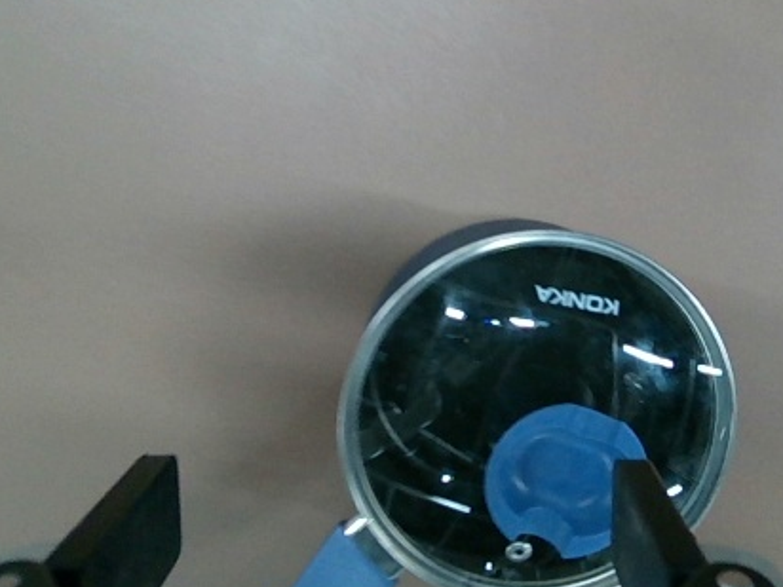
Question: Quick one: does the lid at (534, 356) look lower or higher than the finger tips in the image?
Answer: higher

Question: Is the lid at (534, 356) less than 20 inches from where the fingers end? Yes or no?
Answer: yes

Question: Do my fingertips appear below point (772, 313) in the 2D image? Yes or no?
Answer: yes

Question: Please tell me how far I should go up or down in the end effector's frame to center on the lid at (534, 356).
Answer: 0.8 inches down

